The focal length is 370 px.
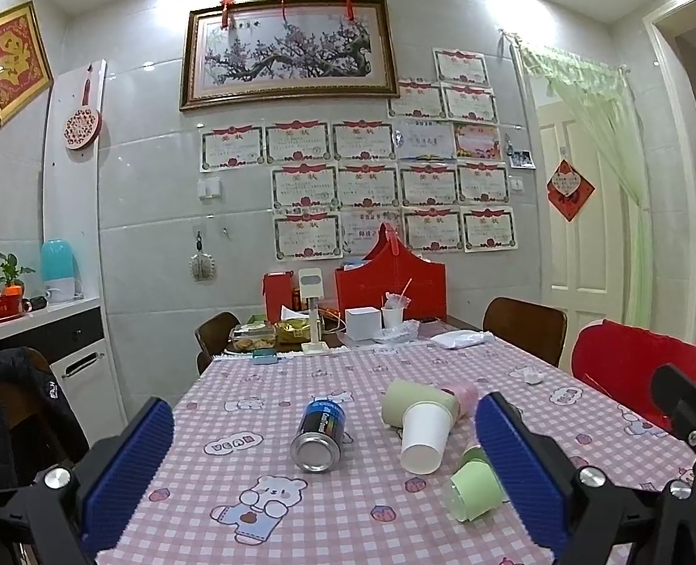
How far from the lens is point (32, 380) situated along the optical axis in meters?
0.74

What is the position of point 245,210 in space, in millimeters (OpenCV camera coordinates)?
(-424, -303, 1478)

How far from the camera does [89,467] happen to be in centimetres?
6.4

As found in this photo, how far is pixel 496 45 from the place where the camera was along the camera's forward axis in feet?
5.06

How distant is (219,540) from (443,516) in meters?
0.24

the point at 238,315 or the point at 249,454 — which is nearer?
the point at 249,454

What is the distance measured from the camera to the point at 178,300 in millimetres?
1472

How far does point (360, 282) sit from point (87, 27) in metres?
2.03

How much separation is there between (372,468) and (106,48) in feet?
6.96

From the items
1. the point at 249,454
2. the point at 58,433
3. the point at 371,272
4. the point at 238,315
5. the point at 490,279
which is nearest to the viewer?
the point at 249,454

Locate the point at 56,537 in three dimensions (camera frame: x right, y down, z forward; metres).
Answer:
(-0.054, 0.048, 0.040)

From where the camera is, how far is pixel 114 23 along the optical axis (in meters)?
1.30

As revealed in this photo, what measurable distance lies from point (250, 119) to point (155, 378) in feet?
4.05

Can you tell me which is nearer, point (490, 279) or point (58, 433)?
point (58, 433)

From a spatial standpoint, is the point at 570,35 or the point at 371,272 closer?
the point at 371,272

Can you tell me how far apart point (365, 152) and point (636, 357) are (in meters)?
1.27

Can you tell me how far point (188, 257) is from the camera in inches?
57.64

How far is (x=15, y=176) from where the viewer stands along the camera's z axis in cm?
109.7

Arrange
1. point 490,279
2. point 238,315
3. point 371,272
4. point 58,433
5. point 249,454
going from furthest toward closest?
point 490,279 → point 238,315 → point 371,272 → point 58,433 → point 249,454

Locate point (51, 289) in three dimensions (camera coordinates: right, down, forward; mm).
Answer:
(-1265, 19, 1215)

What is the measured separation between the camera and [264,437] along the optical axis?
540 mm

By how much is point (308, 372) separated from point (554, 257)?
2.22 meters

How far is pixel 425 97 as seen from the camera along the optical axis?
4.997 feet
